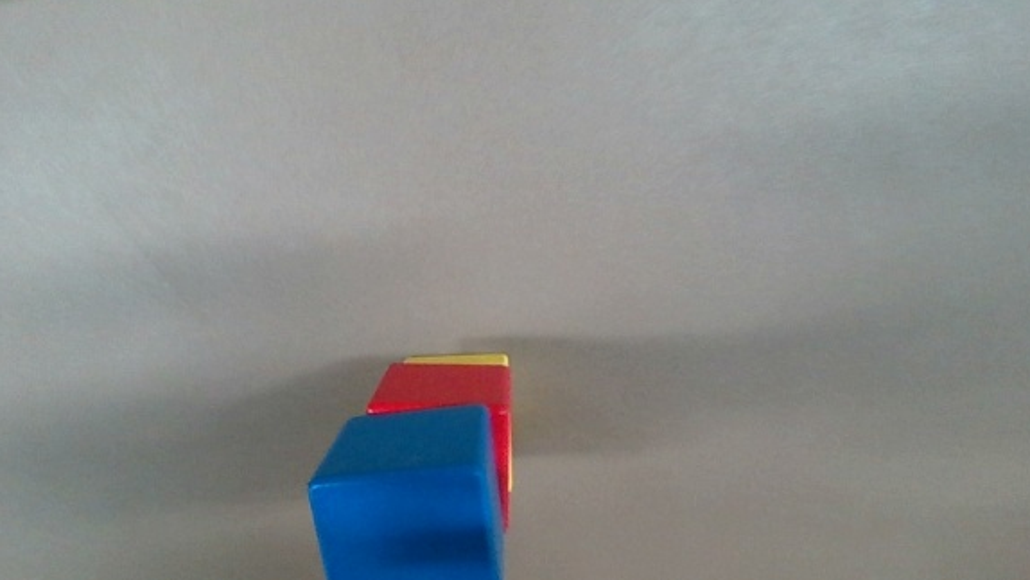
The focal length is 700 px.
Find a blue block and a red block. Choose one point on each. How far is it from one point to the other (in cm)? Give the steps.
Blue block: pixel (402, 491), depth ≈ 18.6 cm
Red block: pixel (411, 385), depth ≈ 25.6 cm
Difference in the image plane ≈ 2.5 cm
Depth difference = 25.6 − 18.6 = 7.0 cm
Distance = √(difference in the image plane² + depth difference²) = √(2.5² + 7.0²) = 7.4 cm
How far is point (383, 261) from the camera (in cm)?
31.8
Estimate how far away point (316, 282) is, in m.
0.32
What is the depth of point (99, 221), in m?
0.32
